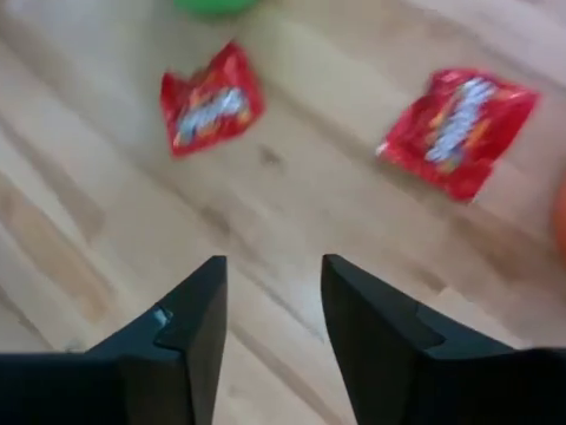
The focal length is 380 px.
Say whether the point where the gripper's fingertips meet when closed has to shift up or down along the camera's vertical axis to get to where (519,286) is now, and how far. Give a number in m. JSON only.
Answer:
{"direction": "down", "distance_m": 0.030}

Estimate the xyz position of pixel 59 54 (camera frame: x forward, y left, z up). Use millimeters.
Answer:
(345, 214, 151)

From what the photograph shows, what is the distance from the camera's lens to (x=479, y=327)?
0.26 meters

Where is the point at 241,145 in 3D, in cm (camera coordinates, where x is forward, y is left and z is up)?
(30.3, 3.4, 5.3)

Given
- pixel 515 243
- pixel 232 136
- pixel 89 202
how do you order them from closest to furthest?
pixel 515 243 < pixel 232 136 < pixel 89 202

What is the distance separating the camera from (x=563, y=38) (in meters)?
0.26

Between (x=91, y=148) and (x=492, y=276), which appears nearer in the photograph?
(x=492, y=276)

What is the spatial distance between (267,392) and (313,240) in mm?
121

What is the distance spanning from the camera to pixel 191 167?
0.31 metres

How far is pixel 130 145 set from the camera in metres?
0.33

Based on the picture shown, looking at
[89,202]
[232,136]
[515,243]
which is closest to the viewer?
[515,243]

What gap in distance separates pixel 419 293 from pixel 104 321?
259 millimetres

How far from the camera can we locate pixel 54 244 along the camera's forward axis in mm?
338

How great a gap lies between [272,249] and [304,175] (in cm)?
6.1

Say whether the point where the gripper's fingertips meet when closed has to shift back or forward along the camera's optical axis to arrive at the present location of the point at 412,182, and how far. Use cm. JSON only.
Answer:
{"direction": "forward", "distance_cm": 16.6}

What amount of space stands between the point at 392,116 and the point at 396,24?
6.7 centimetres

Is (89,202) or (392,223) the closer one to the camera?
(392,223)

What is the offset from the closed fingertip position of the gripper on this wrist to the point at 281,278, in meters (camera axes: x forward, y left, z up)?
(0.183, 0.002, -0.032)

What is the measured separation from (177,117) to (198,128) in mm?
25

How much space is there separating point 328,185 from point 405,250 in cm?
7.0

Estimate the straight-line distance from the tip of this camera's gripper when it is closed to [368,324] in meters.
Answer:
0.04

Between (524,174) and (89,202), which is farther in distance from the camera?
(89,202)

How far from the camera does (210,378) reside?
0.08 metres

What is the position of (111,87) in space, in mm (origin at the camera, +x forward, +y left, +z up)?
(332, 155, 112)

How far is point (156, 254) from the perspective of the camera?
316 mm

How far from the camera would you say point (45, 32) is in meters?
0.35

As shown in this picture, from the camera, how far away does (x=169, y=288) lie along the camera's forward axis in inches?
12.30
